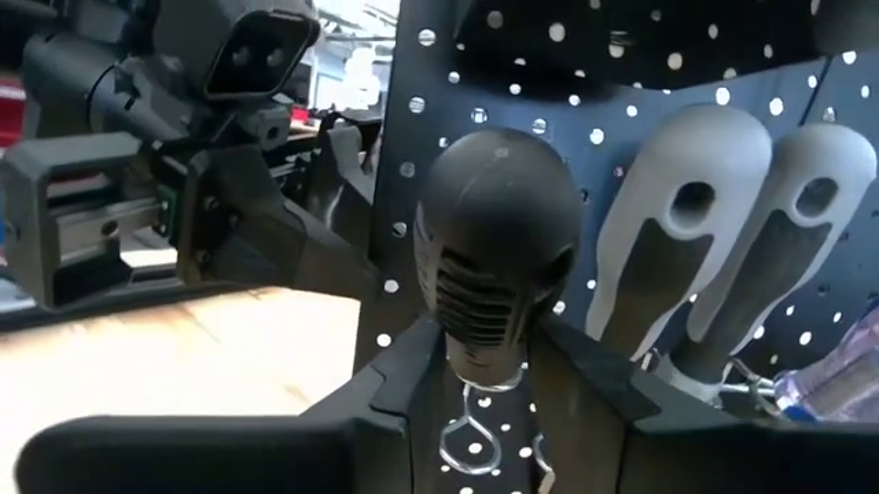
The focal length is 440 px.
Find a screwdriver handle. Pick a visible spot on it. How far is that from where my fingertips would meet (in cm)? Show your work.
Where the fingertips would meet: pixel (483, 324), depth ~ 10.9 cm
Screwdriver handle: pixel (701, 166), depth ~ 9.3 cm
Ahead = object depth - fingertip depth = 9.3 - 10.9 = -1.6 cm
Right of the fingertips ~ 4.5 cm
Down from the fingertips ~ -3.6 cm
Total distance = sqrt(ahead**2 + right**2 + down**2) = sqrt((-1.6)**2 + 4.5**2 + (-3.6)**2) = 6.0 cm
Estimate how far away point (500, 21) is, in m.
0.15
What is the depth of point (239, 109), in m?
0.19
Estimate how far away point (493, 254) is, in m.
0.08
